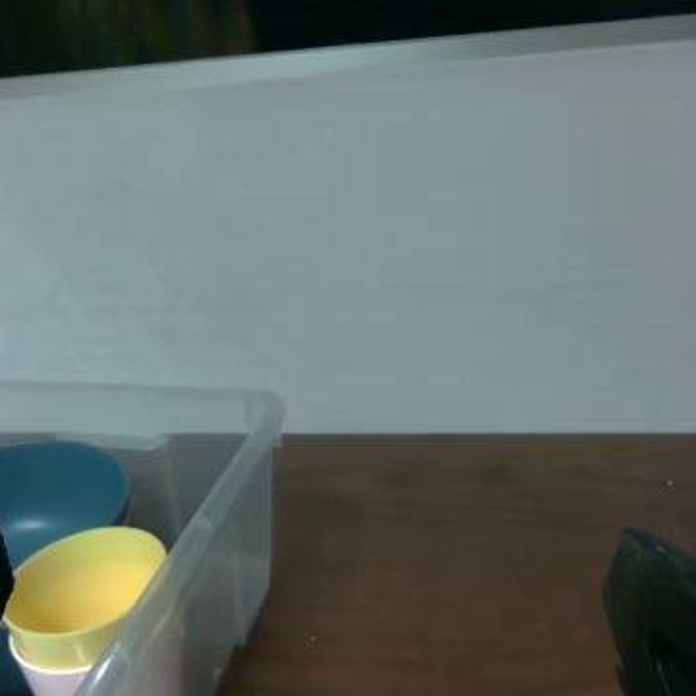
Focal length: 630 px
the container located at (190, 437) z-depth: 17.1 inches
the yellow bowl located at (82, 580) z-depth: 11.9 inches
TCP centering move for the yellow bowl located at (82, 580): left 4.2 inches and down 6.2 inches
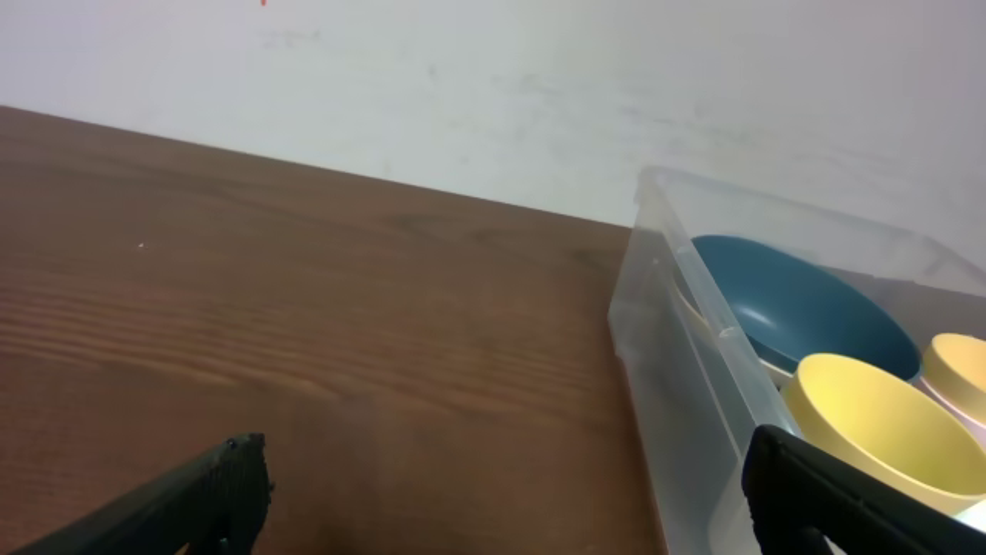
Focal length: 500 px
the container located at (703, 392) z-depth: 9.8 inches
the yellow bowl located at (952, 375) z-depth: 11.5 inches
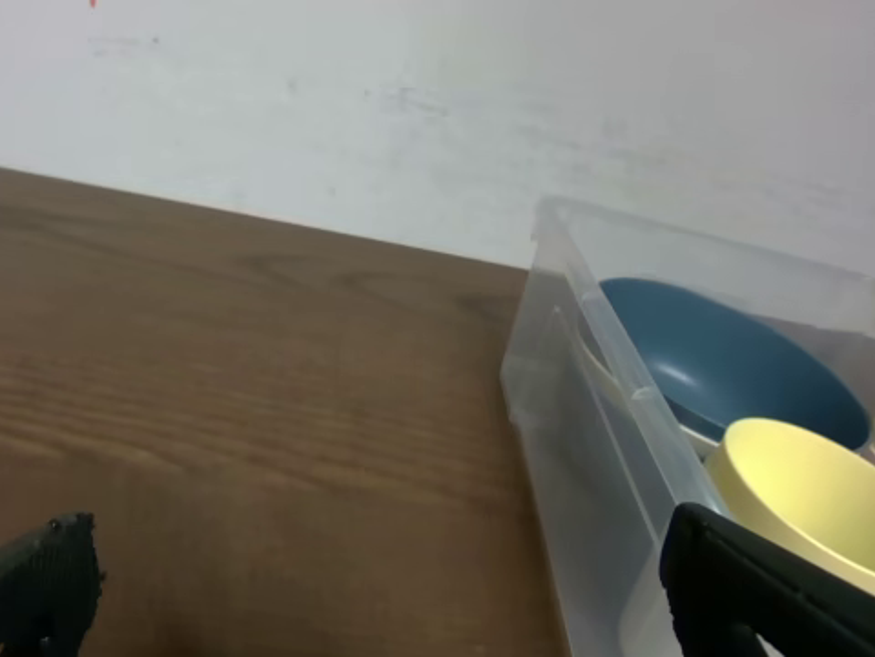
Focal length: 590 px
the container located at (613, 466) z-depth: 9.6 inches
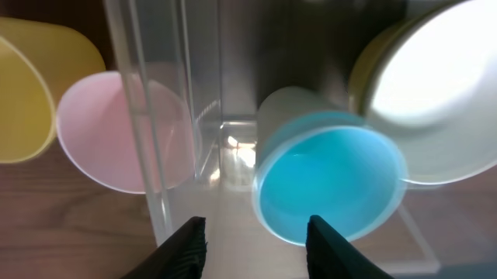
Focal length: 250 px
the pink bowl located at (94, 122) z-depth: 6.1 inches
